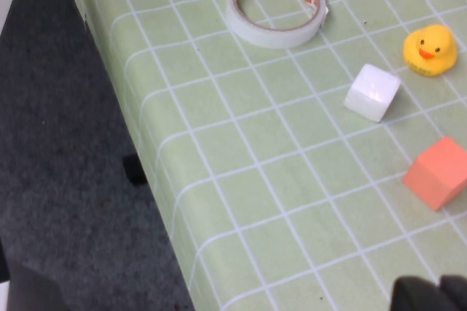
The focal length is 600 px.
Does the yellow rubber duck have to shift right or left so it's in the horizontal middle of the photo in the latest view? left
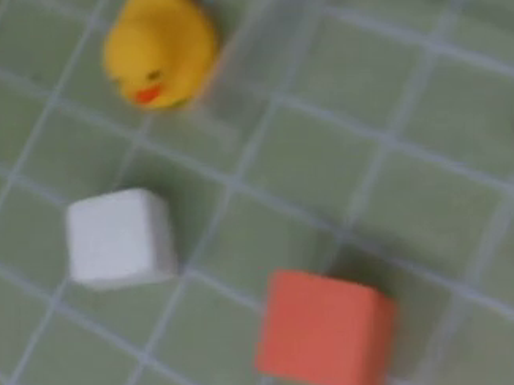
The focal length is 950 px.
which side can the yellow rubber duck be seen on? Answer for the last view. left
